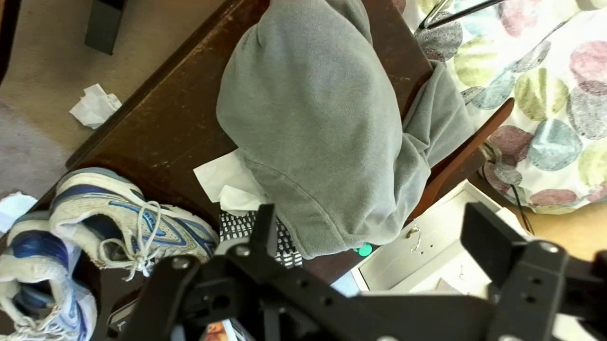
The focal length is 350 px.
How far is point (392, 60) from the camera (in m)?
0.529
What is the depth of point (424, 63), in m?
0.542
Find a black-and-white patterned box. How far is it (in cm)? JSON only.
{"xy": [237, 226], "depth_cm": 57.5}
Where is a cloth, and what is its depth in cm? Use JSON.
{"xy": [313, 118], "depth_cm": 42.4}
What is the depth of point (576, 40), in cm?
83.6
